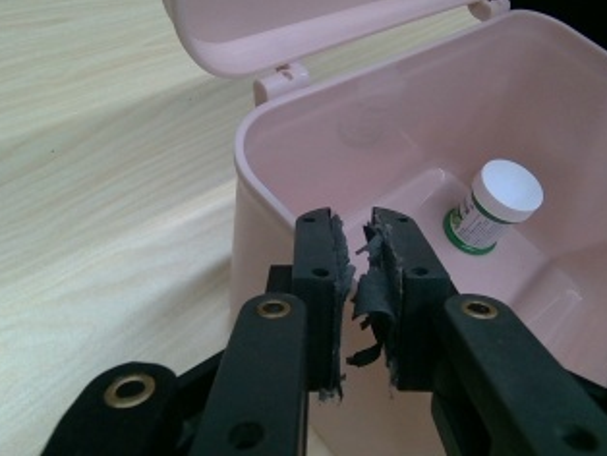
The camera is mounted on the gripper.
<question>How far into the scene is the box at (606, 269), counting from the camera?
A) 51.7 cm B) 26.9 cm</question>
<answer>B)</answer>
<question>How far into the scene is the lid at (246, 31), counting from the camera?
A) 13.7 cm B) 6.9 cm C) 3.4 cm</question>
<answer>A)</answer>
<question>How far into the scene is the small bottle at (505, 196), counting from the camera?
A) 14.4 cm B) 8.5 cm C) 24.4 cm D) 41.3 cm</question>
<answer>C)</answer>
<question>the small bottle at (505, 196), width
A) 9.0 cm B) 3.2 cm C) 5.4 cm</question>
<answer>B)</answer>
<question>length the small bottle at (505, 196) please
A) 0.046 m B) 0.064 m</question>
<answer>B)</answer>
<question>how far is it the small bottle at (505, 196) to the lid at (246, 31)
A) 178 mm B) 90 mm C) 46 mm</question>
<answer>A)</answer>
